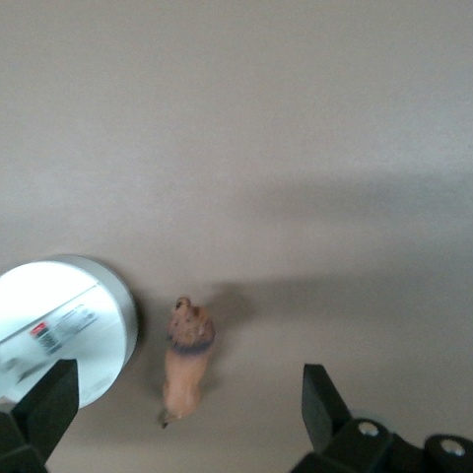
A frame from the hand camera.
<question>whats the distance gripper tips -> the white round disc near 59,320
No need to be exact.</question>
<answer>roughly 17 centimeters</answer>
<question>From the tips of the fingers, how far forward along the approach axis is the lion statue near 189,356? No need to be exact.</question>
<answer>roughly 8 centimeters</answer>
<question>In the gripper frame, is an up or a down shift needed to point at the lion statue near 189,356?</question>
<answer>down</answer>
